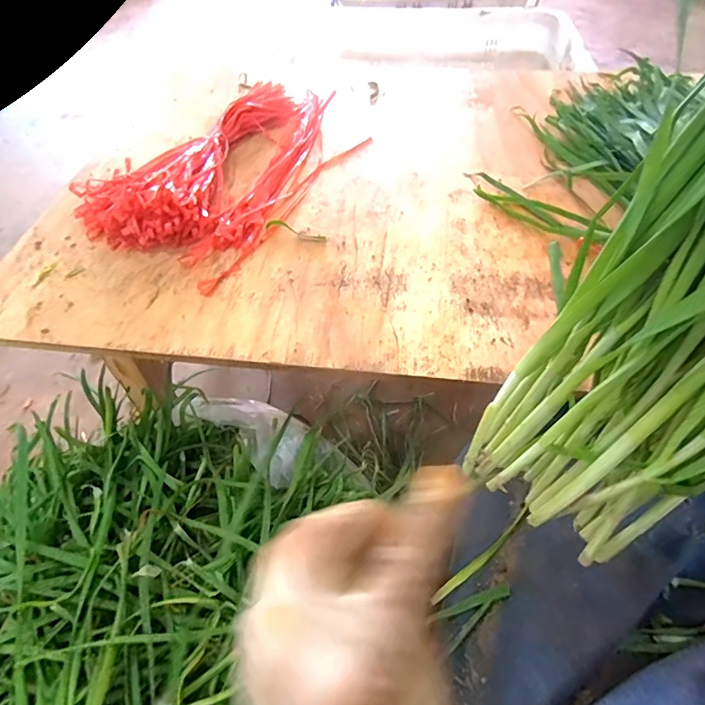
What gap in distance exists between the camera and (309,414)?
898 mm

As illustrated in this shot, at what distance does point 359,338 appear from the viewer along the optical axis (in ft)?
1.305

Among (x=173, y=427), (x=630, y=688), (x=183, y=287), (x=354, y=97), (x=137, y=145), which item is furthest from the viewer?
(x=354, y=97)

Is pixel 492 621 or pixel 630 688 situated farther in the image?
pixel 492 621

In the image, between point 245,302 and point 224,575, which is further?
point 245,302

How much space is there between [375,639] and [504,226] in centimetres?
44.9

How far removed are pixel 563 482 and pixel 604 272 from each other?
93 millimetres

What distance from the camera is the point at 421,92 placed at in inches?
26.90

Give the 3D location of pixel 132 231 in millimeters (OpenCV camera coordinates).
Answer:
(-228, -125, 460)

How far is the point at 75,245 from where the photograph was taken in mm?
485

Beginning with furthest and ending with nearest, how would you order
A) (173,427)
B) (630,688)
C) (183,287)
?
1. (173,427)
2. (183,287)
3. (630,688)

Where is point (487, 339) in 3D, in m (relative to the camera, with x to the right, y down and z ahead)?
(0.121, -0.012, 0.395)

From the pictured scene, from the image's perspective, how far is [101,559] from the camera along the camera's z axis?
38.3cm

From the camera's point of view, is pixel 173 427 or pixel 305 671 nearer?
pixel 305 671

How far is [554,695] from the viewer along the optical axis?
0.288m

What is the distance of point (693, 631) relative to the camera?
332 mm

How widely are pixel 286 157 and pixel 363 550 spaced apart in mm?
518

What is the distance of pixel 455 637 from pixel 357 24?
1355 mm

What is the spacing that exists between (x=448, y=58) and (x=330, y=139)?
780 millimetres

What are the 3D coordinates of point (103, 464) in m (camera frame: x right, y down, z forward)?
(-0.260, 0.116, 0.462)

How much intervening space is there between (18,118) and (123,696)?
2.003 m

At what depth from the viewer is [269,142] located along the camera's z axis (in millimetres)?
592

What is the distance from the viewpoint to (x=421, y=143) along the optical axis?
1.948ft
